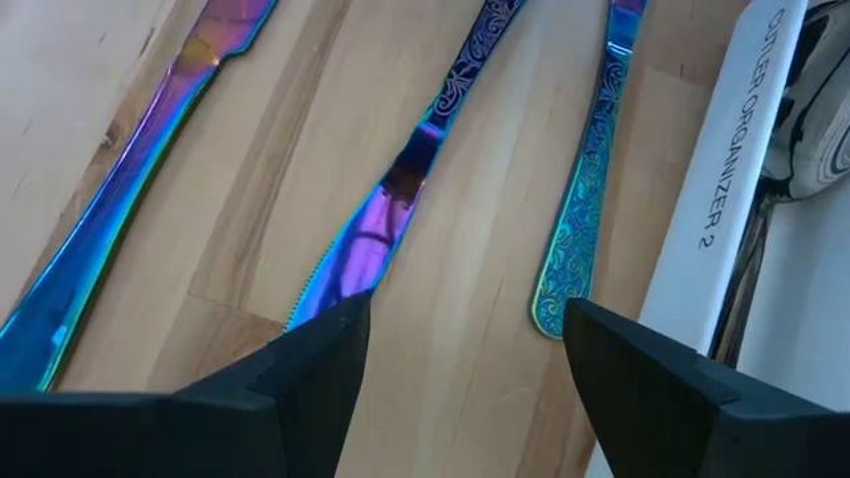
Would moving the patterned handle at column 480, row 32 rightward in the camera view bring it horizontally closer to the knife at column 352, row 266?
No
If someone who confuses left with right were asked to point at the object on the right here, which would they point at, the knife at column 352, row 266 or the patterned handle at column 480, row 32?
The knife
